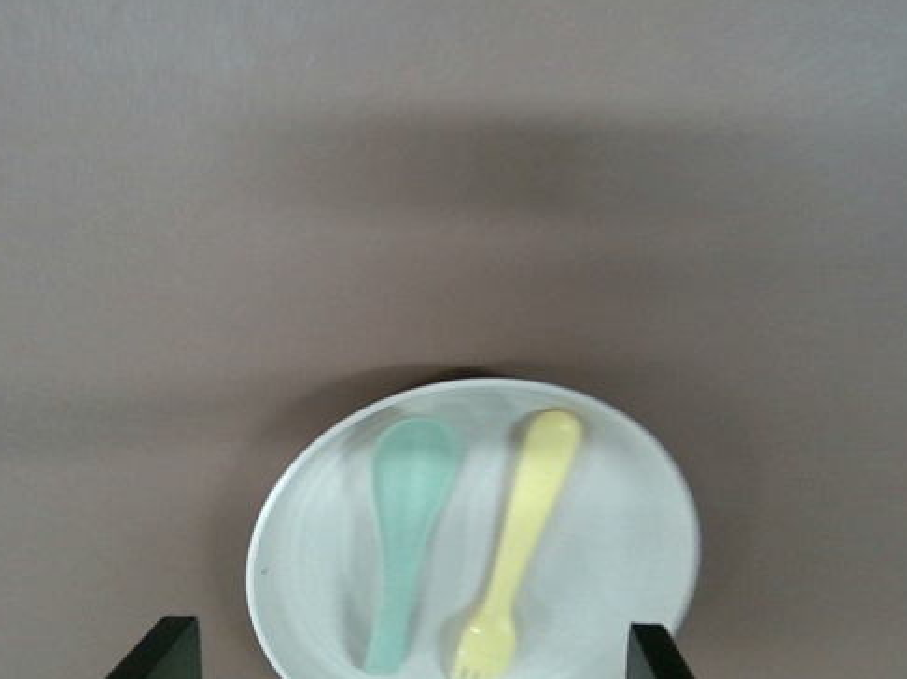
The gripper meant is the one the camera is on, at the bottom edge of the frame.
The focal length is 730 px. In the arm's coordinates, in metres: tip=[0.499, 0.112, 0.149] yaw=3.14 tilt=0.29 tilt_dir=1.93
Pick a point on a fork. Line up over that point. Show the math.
Fork: at (553, 437)
Spot straight below the gripper: (398, 422)
Error right in the image ≈ 0.066 m
Error up in the image ≈ -0.013 m
Image right, in the arm's axes = (cos(yaw), sin(yaw)) = (cos(3.14), sin(3.14)) = (-1.000, 0.002)
Image up, in the arm's axes = (-sin(yaw), cos(yaw)) = (-0.002, -1.000)
Move = error right · image right + error up · image up = 0.066 · (-1.000, 0.002) + (-0.013) · (-0.002, -1.000) = (-0.066, 0.013) m
Goal = tip + move = (0.499, 0.112) + (-0.066, 0.013) = (0.433, 0.125) m
Length of the move = √((-0.066)² + 0.013²) = 0.067 m
Lined up before moving (within 0.02 m)? 0.067 ≥ 0.02, so no
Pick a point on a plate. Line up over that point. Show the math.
Plate: at (614, 560)
Spot straight below the gripper: (398, 422)
Error right in the image ≈ 0.099 m
Error up in the image ≈ -0.083 m
Image right, in the arm's axes = (cos(yaw), sin(yaw)) = (cos(3.14), sin(3.14)) = (-1.000, 0.002)
Image up, in the arm's axes = (-sin(yaw), cos(yaw)) = (-0.002, -1.000)
Move = error right · image right + error up · image up = 0.099 · (-1.000, 0.002) + (-0.083) · (-0.002, -1.000) = (-0.099, 0.083) m
Goal = tip + move = (0.499, 0.112) + (-0.099, 0.083) = (0.400, 0.195) m
Length of the move = √((-0.099)² + 0.083²) = 0.129 m
Lined up before moving (within 0.02 m)? 0.129 ≥ 0.02, so no
